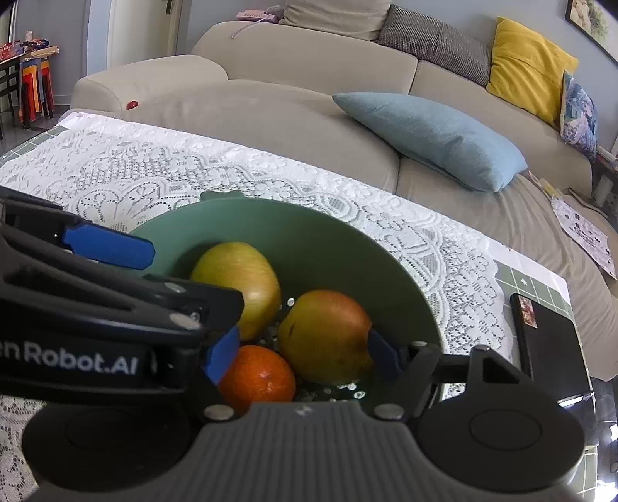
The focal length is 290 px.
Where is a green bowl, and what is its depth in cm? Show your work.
Pixel: (312, 250)
Opposite edges: (283, 301), (309, 209)
Span in the image = √((309 − 283)² + (301 − 209)²) = 96 px
True span ≈ 7.2 cm
Distance = focal length × true span / span in the image = 290 × 7.2 / 96 = 21.8 cm
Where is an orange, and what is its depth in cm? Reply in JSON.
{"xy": [258, 375], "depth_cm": 13.3}
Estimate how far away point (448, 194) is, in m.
0.505
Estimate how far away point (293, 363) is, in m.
0.149
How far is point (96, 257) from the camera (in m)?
0.123
